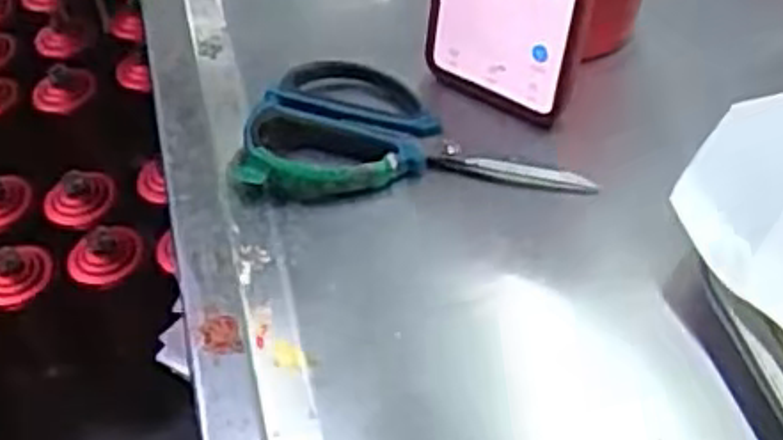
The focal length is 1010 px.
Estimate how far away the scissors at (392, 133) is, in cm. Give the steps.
Edges: (230, 176), (588, 179)
Real span across the view ≈ 17.3 cm
Span in the image = √((588 − 230)² + (179 − 176)²) = 358 px
Depth = focal length × real span / span in the image = 1010 × 17.3 / 358 = 48.8 cm
